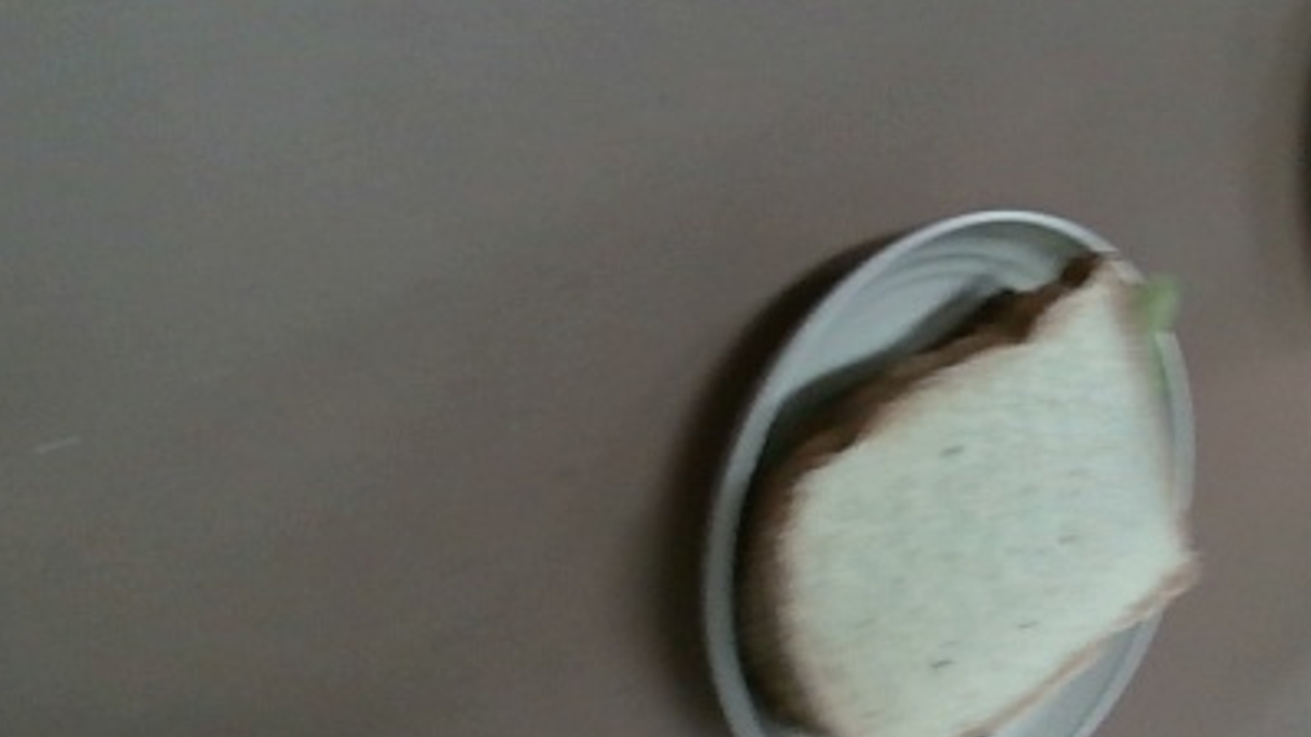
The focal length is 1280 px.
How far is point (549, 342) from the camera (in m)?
0.322
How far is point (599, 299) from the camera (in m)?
0.328
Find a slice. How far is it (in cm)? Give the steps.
Position in the image: (975, 523)
Edge pixels: (758, 680), (1164, 391)
Size in the image = √((1164 - 758)² + (680 - 391)²) = 498 px
Actual size ≈ 14.9 cm
Distance from the camera = focal length × actual size / size in the image = 1280 × 14.9 / 498 = 38.3 cm
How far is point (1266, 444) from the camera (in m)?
0.533
